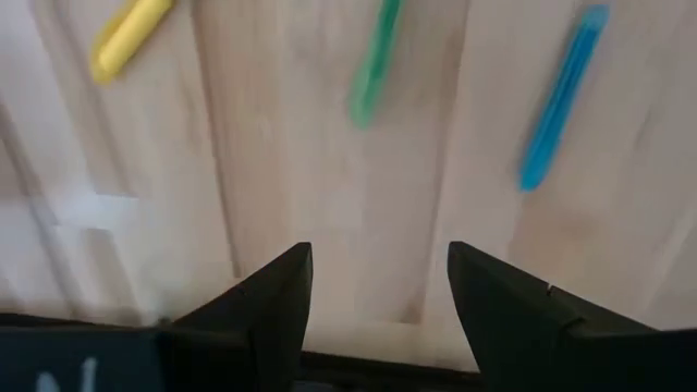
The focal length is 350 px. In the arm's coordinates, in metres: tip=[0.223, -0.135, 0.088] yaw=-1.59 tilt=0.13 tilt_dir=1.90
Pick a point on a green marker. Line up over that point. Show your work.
Green marker: pixel (368, 82)
Spot straight below the gripper: (391, 165)
Error right in the image: about -0.014 m
Error up in the image: about 0.047 m
Image right, in the arm's axes = (cos(yaw), sin(yaw)) = (cos(-1.59), sin(-1.59)) = (-0.019, -1.000)
Image up, in the arm's axes = (-sin(yaw), cos(yaw)) = (1.000, -0.019)
Move = error right * image right + error up * image up = -0.014 * (-0.019, -1.000) + 0.047 * (1.000, -0.019) = (0.047, 0.013) m
Goal = tip + move = (0.223, -0.135) + (0.047, 0.013) = (0.270, -0.122) m
Distance to move = sqrt(0.047^2 + 0.013^2) = 0.049 m
Lined up to begin with (within 0.02 m)? 0.049 >= 0.02, so no
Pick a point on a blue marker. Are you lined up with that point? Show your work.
Blue marker: pixel (546, 141)
Spot straight below the gripper: (391, 165)
Error right in the image: about 0.079 m
Error up in the image: about 0.019 m
Image right, in the arm's axes = (cos(yaw), sin(yaw)) = (cos(-1.59), sin(-1.59)) = (-0.019, -1.000)
Image up, in the arm's axes = (-sin(yaw), cos(yaw)) = (1.000, -0.019)
Move = error right * image right + error up * image up = 0.079 * (-0.019, -1.000) + 0.019 * (1.000, -0.019) = (0.017, -0.079) m
Goal = tip + move = (0.223, -0.135) + (0.017, -0.079) = (0.240, -0.214) m
Distance to move = sqrt(0.017^2 + (-0.079)^2) = 0.081 m
Lined up (within 0.02 m)? 0.081 >= 0.02, so no
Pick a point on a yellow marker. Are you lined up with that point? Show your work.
Yellow marker: pixel (126, 31)
Spot straight below the gripper: (391, 165)
Error right in the image: about -0.137 m
Error up in the image: about 0.071 m
Image right, in the arm's axes = (cos(yaw), sin(yaw)) = (cos(-1.59), sin(-1.59)) = (-0.019, -1.000)
Image up, in the arm's axes = (-sin(yaw), cos(yaw)) = (1.000, -0.019)
Move = error right * image right + error up * image up = -0.137 * (-0.019, -1.000) + 0.071 * (1.000, -0.019) = (0.074, 0.136) m
Goal = tip + move = (0.223, -0.135) + (0.074, 0.136) = (0.297, 0.001) m
Distance to move = sqrt(0.074^2 + 0.136^2) = 0.155 m
Lined up (within 0.02 m)? 0.155 >= 0.02, so no
